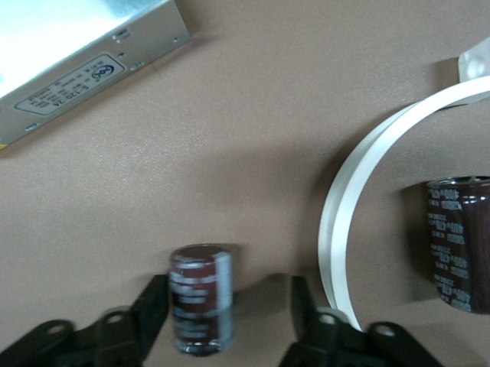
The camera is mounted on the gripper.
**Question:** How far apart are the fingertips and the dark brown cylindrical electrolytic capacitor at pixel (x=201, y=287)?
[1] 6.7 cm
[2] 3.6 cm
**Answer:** 2

